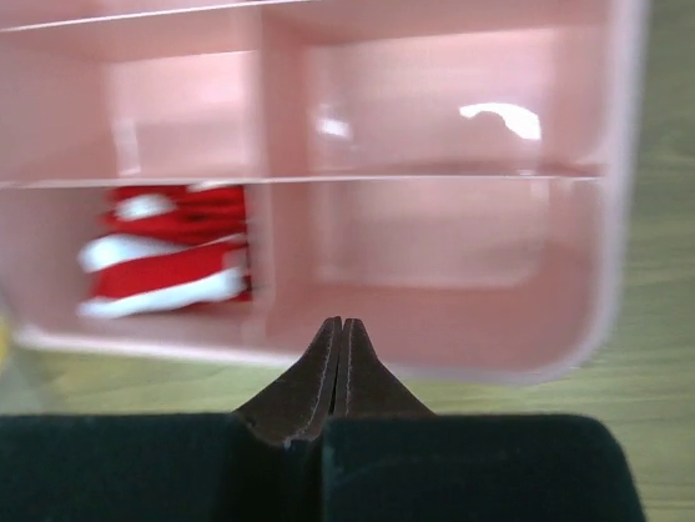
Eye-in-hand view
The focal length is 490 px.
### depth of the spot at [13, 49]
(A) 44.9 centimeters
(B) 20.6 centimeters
B

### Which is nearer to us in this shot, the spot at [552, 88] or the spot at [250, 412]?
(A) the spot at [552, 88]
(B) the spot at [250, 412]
B

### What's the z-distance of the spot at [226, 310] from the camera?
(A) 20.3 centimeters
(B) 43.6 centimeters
A

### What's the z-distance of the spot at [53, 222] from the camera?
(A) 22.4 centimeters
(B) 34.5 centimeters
A

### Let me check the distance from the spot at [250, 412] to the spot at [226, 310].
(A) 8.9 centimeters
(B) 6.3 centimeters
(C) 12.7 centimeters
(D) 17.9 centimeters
C

